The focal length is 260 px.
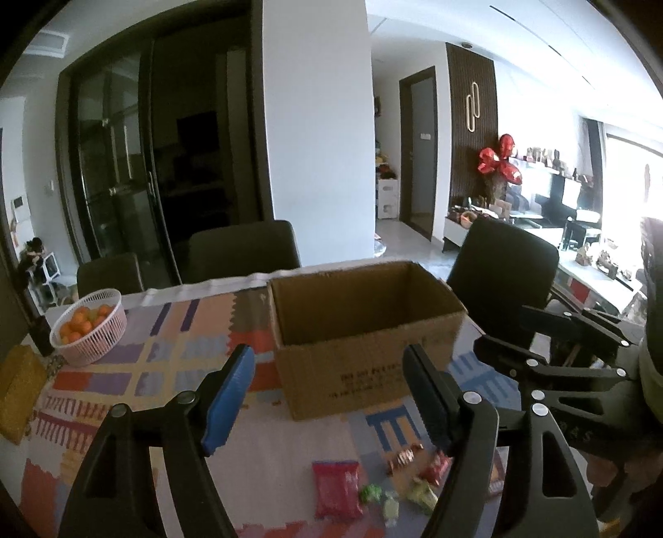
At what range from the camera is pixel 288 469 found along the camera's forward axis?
255mm

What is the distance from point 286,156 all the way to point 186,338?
3.653 feet

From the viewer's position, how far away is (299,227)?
1465mm

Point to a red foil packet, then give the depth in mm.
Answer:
(337, 488), 218 mm

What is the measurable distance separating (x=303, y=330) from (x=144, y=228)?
5.208 feet

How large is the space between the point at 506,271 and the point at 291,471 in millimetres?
797

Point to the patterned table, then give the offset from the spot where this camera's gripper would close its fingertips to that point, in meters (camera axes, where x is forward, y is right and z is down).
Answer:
(174, 331), offset (0.364, -0.348, 0.079)

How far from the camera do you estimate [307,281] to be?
1.229 ft

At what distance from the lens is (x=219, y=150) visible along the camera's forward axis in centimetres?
135.2

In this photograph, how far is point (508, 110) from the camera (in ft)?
6.11

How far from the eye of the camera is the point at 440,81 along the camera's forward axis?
1.85 meters

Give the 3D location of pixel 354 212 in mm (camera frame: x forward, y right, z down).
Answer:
(1489, 154, -415)

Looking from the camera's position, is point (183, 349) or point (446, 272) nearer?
point (183, 349)

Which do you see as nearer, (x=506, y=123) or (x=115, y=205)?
(x=115, y=205)

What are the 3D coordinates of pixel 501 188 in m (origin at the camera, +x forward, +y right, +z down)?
(2.184, 1.889, -1.018)

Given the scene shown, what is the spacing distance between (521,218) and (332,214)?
8.688ft

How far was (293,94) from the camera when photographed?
1080 mm

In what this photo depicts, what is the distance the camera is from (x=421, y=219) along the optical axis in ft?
11.07

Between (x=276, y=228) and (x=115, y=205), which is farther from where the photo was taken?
(x=115, y=205)
